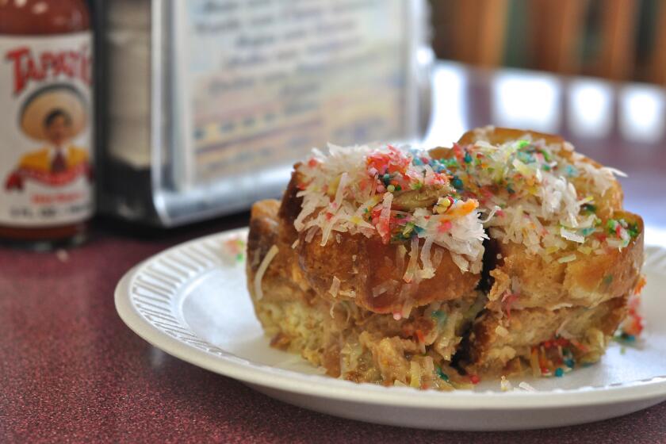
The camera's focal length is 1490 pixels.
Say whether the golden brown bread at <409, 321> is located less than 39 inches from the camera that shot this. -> Yes.
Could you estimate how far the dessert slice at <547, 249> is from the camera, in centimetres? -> It's roughly 49.8 centimetres from the lens.
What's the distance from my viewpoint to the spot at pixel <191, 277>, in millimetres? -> 579 millimetres or so.
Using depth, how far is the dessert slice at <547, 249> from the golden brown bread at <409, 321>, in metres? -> Straight line: 0.052 metres.
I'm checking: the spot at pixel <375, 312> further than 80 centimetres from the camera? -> No.
